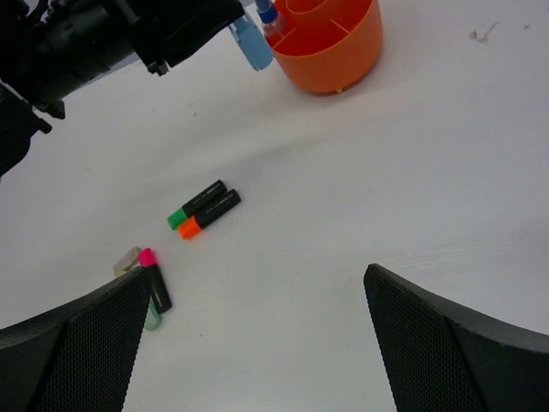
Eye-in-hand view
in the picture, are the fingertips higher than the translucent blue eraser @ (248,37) No.
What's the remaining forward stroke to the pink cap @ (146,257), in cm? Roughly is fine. Roughly 23 cm.
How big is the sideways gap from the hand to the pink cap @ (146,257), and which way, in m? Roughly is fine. For the pink cap @ (146,257): 0.18 m to the left.
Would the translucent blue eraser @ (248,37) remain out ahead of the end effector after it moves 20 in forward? No.
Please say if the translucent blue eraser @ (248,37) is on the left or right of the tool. Left, that's it.
